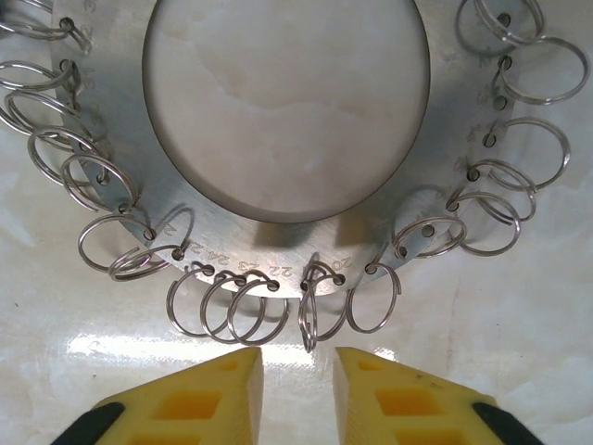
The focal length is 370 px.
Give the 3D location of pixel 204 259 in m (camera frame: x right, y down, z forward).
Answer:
(-0.033, 0.012, 0.129)

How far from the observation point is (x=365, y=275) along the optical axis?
0.428 ft

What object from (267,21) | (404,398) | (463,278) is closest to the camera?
(404,398)

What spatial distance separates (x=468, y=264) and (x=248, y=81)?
0.320 feet

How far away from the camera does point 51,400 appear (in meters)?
0.144

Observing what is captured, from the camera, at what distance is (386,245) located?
127mm

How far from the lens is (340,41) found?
111mm

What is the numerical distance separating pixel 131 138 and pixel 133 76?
0.019 m

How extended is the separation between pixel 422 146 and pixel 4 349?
17.1cm

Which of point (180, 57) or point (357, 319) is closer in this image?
point (180, 57)

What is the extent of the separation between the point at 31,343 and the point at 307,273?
109 mm

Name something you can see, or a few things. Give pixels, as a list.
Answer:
- keyring (268, 284)

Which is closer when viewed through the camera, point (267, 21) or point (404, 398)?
point (404, 398)

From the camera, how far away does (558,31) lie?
0.110 m

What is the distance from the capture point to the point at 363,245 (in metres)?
0.127

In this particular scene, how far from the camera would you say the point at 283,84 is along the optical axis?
0.375ft

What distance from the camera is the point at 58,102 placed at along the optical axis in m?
0.116

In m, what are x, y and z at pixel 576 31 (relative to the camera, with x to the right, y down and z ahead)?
(0.085, -0.059, 0.110)
